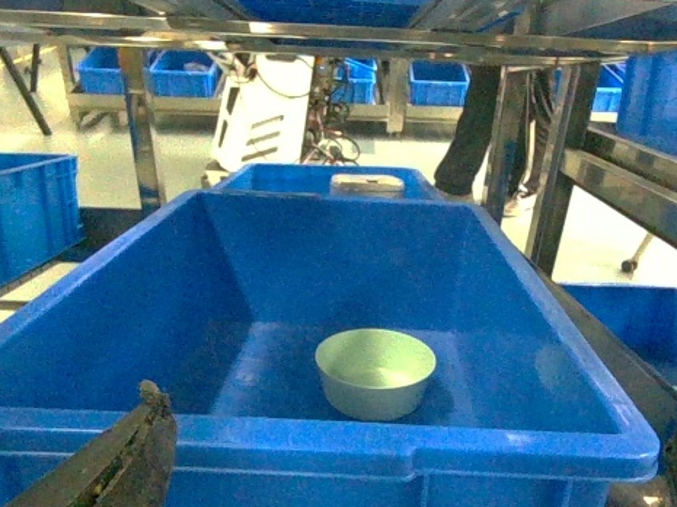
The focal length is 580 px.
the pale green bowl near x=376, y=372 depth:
62.7 cm
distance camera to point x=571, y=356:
33.5 cm
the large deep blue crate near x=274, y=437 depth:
24.9 cm
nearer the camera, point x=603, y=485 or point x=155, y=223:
point x=603, y=485
